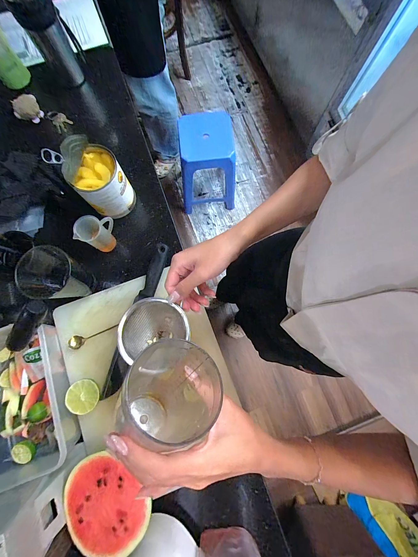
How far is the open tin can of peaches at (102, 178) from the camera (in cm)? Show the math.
Edge pixels: (62, 141), (132, 209)
Real size ≈ 19.6 cm
Size in pixels = √((132 − 62)² + (209 − 141)²) = 98 px
Focal length ≈ 220 px
Distance = focal length × real size / size in pixels = 220 × 19.6 / 98 = 44.0 cm
